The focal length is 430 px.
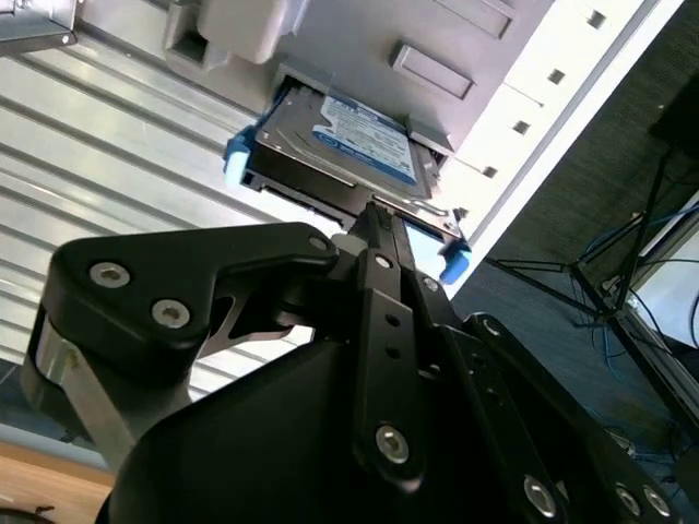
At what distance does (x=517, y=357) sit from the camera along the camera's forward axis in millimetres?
107

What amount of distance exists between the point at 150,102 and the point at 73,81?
0.056 metres

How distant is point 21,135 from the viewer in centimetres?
33.6

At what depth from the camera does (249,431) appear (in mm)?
63

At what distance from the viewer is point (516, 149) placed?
0.328 metres

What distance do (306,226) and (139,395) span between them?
0.202 feet

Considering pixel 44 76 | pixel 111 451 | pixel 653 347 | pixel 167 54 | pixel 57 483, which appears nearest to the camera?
pixel 111 451

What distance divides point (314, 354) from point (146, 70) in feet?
1.000

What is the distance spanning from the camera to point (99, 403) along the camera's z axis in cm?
6.9

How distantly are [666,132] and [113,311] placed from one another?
137.8 cm

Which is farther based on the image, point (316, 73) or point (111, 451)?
point (316, 73)

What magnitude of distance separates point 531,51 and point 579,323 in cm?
135.8

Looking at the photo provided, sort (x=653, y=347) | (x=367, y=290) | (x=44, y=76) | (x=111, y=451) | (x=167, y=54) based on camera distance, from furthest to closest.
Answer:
(x=653, y=347) > (x=44, y=76) > (x=167, y=54) > (x=367, y=290) > (x=111, y=451)

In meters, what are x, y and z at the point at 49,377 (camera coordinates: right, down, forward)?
(-0.055, 0.022, 0.079)

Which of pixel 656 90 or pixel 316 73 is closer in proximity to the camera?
pixel 316 73

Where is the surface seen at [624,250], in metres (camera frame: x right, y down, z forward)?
(0.806, -0.025, 1.251)

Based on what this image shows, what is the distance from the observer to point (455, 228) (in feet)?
0.660

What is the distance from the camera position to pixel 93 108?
32.3cm

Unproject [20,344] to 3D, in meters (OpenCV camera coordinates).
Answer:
(-0.348, 0.091, 0.454)

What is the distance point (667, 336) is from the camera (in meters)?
1.298

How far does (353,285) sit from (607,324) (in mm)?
1100

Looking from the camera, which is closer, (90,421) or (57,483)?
(90,421)

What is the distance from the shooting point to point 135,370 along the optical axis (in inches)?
2.75
